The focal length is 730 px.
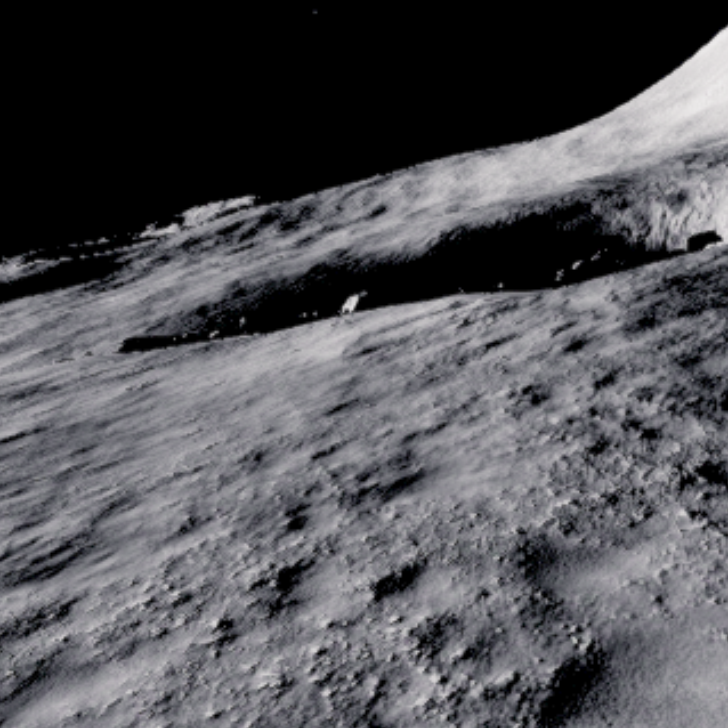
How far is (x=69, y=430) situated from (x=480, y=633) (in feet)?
40.6

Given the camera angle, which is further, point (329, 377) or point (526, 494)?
point (329, 377)

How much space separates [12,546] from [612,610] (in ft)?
23.2

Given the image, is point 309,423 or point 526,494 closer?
point 526,494

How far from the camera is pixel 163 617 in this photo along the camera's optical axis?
6.15 metres

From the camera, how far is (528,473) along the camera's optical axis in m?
8.15

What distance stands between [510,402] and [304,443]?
3.06 meters

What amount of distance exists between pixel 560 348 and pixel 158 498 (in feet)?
24.7

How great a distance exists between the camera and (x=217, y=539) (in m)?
7.78

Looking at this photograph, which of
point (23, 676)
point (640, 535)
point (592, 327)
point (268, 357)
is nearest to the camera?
point (23, 676)

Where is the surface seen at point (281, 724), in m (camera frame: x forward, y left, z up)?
(4.50, 0.53, -2.28)

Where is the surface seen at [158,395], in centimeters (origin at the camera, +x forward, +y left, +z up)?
(1724, 502, -83)

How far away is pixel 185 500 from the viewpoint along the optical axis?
9198mm

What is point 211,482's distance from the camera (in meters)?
9.74

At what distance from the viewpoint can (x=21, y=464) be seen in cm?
1294

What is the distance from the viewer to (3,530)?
9.36 metres

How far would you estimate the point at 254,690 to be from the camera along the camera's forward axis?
4.90 m

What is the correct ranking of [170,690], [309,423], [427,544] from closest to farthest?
[170,690]
[427,544]
[309,423]

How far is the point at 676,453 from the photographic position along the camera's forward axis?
25.9 ft

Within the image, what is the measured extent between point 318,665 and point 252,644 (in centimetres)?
66

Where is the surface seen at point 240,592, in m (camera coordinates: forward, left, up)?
(6.38, 1.12, -2.05)

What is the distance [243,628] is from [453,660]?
5.77ft
